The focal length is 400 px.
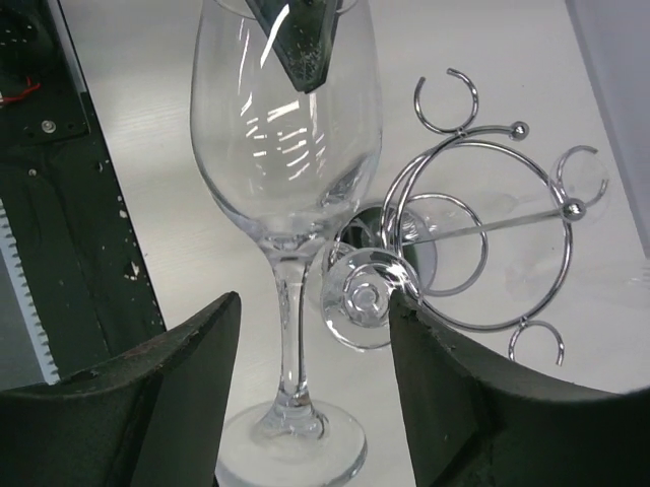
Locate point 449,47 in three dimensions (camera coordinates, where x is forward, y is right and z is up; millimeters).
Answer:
(564, 178, 285)

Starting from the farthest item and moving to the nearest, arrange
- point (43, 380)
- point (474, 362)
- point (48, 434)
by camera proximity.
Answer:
point (43, 380), point (474, 362), point (48, 434)

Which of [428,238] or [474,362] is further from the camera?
[428,238]

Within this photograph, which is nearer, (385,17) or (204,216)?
(204,216)

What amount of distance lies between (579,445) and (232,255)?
0.452 metres

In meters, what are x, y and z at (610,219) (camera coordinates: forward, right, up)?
(0.613, 0.446, 0.042)

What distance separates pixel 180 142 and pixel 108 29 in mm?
153

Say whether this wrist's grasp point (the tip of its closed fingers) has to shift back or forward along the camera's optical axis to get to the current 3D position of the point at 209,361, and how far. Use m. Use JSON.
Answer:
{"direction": "back", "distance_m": 0.043}

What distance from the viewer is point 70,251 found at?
0.430 metres

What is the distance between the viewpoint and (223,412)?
122 millimetres

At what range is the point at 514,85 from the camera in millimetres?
586

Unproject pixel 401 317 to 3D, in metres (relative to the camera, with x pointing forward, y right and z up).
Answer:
(0.127, 0.024, -0.022)

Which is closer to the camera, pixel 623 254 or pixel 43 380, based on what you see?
pixel 43 380

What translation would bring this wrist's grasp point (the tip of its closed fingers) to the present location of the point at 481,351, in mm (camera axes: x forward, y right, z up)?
(-58, 40, -4)

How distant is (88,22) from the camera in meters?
0.453

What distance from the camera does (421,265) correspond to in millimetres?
529

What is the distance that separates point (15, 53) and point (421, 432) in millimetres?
480

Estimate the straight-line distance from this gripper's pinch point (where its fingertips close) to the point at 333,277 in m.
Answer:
0.116

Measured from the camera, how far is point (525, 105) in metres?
0.589

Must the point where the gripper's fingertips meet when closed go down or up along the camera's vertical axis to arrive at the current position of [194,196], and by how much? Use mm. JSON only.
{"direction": "up", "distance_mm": 80}

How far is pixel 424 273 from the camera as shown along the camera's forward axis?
1.738ft

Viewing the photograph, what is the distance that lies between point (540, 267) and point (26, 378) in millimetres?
659

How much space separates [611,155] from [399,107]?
1.199 feet

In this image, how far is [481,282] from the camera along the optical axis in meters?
0.553

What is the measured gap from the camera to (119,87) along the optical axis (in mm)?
457

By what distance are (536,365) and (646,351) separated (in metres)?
0.204

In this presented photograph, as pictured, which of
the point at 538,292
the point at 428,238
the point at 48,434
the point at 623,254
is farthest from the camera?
the point at 623,254
